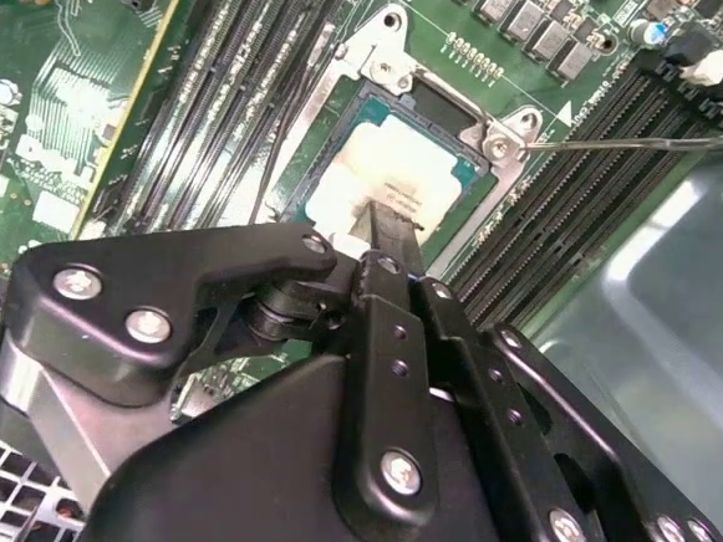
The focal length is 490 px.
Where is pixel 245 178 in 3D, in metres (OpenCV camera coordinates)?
(-0.040, -0.032, 0.170)

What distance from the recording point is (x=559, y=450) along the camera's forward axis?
0.345ft

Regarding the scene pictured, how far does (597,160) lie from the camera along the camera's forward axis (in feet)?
0.563

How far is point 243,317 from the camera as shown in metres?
0.109

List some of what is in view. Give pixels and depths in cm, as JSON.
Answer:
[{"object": "cpu", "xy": [408, 164], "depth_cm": 16.4}]

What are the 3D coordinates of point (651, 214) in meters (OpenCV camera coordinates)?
(0.110, -0.022, 0.188)

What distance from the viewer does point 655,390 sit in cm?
15.6

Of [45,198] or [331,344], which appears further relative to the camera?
[45,198]

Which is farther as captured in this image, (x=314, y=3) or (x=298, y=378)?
(x=314, y=3)

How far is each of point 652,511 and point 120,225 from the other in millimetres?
168

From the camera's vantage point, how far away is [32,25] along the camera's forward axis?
14.4cm

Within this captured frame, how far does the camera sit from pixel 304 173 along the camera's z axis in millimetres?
170

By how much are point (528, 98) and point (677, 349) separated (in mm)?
93

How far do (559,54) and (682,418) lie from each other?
0.383 ft

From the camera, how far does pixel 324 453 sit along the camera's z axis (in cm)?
6.8

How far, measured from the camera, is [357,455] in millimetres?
63

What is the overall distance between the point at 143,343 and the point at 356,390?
0.031m

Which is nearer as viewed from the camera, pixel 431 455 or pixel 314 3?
pixel 431 455
